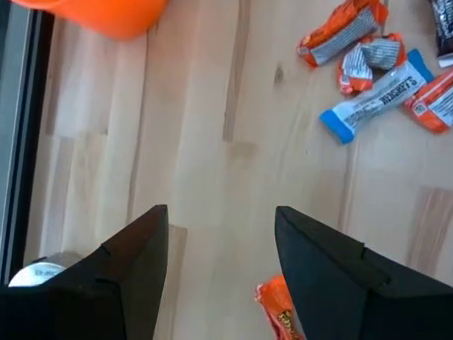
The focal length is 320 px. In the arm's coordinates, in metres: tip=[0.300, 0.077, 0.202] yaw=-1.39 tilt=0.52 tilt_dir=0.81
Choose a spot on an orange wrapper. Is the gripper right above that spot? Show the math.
Orange wrapper: pixel (360, 15)
Going straight down, the gripper lands at: (275, 197)
Offset right in the picture ~ 0.075 m
Offset up in the picture ~ 0.154 m
Picture right, in the arm's axes = (cos(yaw), sin(yaw)) = (cos(-1.39), sin(-1.39)) = (0.180, -0.984)
Picture up, in the arm's axes = (-sin(yaw), cos(yaw)) = (0.984, 0.180)
Move = offset right * picture right + offset up * picture up = 0.075 * (0.180, -0.984) + 0.154 * (0.984, 0.180) = (0.165, -0.046) m
New position = tip + move = (0.300, 0.077) + (0.165, -0.046) = (0.465, 0.031) m
Distance to move = sqrt(0.165**2 + (-0.046)**2) = 0.171 m
Lined up (within 0.02 m)? 0.171 >= 0.02, so no
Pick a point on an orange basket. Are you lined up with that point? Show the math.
Orange basket: pixel (116, 7)
Going straight down, the gripper lands at: (275, 197)
Offset right in the picture ~ -0.126 m
Offset up in the picture ~ 0.167 m
Picture right, in the arm's axes = (cos(yaw), sin(yaw)) = (cos(-1.39), sin(-1.39)) = (0.180, -0.984)
Picture up, in the arm's axes = (-sin(yaw), cos(yaw)) = (0.984, 0.180)
Move = offset right * picture right + offset up * picture up = -0.126 * (0.180, -0.984) + 0.167 * (0.984, 0.180) = (0.142, 0.154) m
New position = tip + move = (0.300, 0.077) + (0.142, 0.154) = (0.442, 0.231) m
Distance to move = sqrt(0.142**2 + 0.154**2) = 0.209 m
Lined up (within 0.02 m)? 0.209 >= 0.02, so no
